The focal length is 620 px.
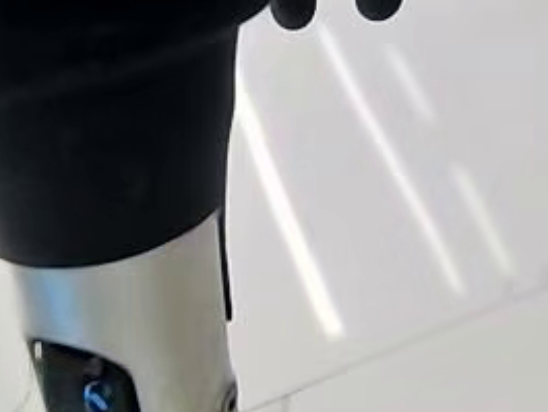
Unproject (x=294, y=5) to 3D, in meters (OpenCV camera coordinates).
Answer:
(0.006, -0.058, 0.176)

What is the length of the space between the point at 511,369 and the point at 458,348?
46 mm

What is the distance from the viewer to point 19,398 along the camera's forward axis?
0.87 metres

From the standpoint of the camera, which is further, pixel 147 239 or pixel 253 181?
pixel 253 181

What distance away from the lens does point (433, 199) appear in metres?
0.59

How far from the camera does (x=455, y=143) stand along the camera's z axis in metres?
0.58

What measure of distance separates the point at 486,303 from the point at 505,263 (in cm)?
3.8

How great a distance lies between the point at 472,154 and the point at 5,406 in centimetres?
72.9

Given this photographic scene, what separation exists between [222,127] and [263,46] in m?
0.66

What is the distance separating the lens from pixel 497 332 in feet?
1.84

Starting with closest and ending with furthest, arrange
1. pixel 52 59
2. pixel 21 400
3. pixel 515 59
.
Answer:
1. pixel 52 59
2. pixel 515 59
3. pixel 21 400

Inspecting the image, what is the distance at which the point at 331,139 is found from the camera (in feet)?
2.15

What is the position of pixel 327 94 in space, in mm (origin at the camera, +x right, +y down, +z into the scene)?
(56, -119, 657)

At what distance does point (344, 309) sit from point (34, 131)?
0.61m

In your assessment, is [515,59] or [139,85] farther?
[515,59]

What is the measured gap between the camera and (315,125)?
0.67 metres

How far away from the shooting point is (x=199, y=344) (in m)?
0.07

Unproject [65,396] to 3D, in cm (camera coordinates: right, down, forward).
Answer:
(-2.1, 1.9, 6.2)

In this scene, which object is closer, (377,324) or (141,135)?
(141,135)

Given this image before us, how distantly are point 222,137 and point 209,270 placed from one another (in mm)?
13

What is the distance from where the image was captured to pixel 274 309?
69.4cm

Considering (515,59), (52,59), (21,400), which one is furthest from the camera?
(21,400)

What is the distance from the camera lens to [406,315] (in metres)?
0.61
